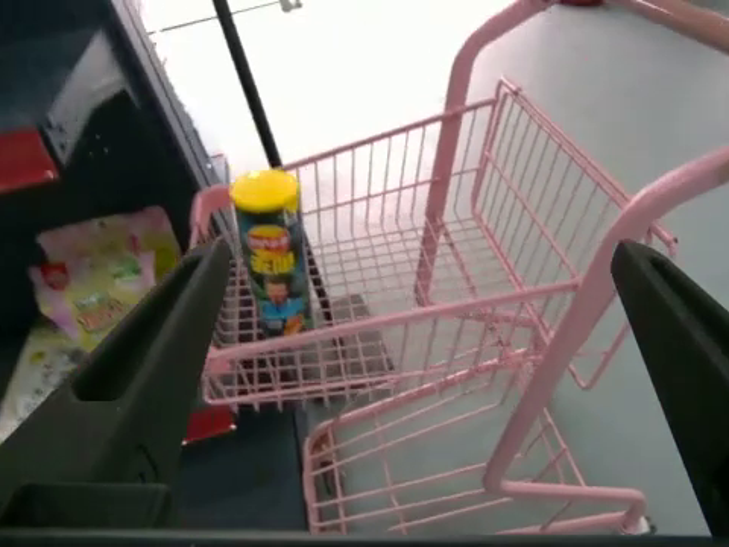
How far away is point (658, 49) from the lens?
241.7cm

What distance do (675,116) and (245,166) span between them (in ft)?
5.865

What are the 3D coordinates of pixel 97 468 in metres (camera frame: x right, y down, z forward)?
(-0.036, 0.026, 0.068)

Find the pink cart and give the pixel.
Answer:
(549, 260)

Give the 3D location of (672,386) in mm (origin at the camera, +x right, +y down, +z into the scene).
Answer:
(60, 22, 95)

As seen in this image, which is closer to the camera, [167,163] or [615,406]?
[167,163]

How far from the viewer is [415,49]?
2.788m

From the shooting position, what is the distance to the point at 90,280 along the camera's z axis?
645mm

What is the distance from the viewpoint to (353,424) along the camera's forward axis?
1.143m

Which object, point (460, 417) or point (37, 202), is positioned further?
point (460, 417)

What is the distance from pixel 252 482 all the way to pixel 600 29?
2.867 metres

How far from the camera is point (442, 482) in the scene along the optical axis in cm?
103.2

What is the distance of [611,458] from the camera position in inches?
42.16

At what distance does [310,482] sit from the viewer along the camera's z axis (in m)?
0.984

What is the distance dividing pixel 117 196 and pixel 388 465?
740mm

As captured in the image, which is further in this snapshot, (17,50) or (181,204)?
(181,204)

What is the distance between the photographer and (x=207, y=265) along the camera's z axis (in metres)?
0.110

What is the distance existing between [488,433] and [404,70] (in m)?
2.094

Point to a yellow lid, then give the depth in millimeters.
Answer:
(265,190), 499 millimeters
